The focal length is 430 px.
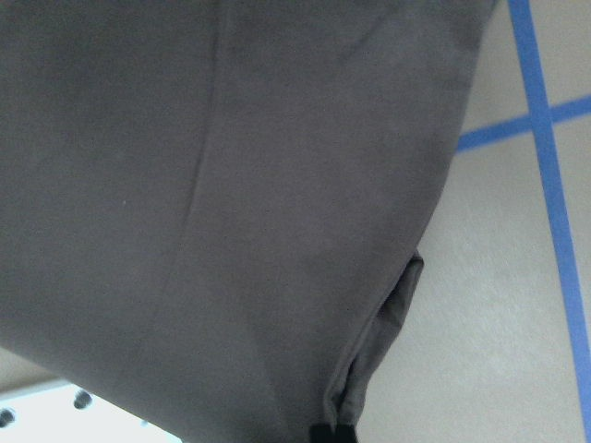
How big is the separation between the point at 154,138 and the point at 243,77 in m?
0.056

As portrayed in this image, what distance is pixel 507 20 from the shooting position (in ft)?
0.698

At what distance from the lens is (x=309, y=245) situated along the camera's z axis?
0.713 ft

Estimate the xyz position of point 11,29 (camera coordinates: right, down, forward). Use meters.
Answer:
(-0.152, -0.102, 0.226)

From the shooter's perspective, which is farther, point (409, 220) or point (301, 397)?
point (409, 220)

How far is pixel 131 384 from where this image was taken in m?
0.218

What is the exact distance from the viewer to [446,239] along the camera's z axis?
0.793ft

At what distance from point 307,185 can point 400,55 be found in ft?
0.261

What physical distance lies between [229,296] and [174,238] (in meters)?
0.042

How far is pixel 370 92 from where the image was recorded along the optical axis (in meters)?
0.215

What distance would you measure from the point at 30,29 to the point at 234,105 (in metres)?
0.117

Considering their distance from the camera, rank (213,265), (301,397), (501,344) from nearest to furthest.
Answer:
1. (301,397)
2. (213,265)
3. (501,344)

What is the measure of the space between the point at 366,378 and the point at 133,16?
21.4 centimetres

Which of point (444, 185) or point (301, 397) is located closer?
point (301, 397)

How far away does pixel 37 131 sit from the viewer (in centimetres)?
22.8

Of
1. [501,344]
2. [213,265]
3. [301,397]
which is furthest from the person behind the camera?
[501,344]

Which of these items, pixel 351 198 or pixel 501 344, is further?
pixel 501 344

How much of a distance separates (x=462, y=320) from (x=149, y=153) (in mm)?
201

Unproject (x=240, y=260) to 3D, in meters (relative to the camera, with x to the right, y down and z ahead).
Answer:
(-0.029, 0.021, 0.217)

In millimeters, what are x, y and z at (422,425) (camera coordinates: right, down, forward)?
(80, 131, 272)

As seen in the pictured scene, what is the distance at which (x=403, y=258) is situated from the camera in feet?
0.713

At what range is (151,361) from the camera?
215 mm

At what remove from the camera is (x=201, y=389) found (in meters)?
0.210
